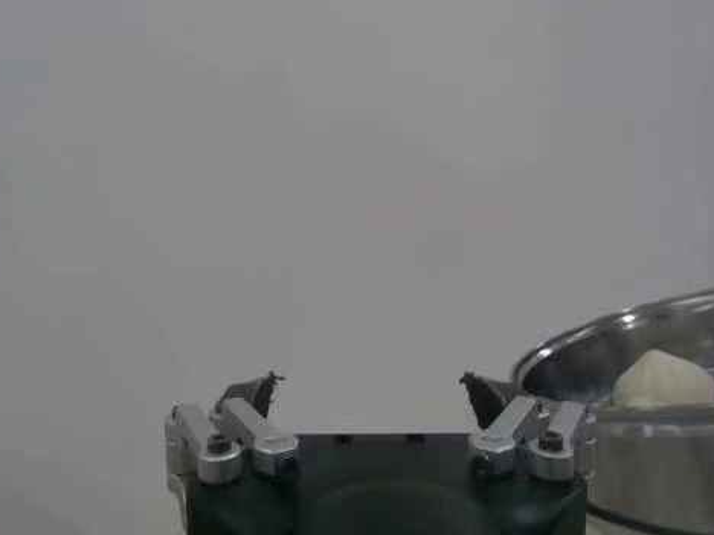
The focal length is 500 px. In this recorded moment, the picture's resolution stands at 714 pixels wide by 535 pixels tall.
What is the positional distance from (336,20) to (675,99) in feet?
1.610

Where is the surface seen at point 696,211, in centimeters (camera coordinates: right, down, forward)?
(48.1, -8.0, 71.9)

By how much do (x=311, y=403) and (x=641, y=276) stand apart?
1.609 ft

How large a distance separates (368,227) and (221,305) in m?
0.222

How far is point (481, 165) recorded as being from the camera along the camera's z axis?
2.242 feet

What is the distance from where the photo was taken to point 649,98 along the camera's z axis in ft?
2.341

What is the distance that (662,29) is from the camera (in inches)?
27.59

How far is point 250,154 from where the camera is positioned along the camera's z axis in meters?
0.662

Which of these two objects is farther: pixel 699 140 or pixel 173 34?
pixel 699 140

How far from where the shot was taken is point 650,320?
476 millimetres

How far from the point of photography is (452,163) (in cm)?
68.0

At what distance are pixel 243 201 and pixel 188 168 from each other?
0.085 metres

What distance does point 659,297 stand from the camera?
2.330 ft

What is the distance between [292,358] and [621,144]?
54.5 cm

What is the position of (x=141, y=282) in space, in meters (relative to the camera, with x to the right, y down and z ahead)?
(-0.289, 0.020, 0.663)

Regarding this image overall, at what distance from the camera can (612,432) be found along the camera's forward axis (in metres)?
0.285

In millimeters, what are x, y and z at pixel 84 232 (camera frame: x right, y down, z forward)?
(-364, -47, 658)

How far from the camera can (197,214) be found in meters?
0.663

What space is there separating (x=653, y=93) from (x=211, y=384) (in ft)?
2.419
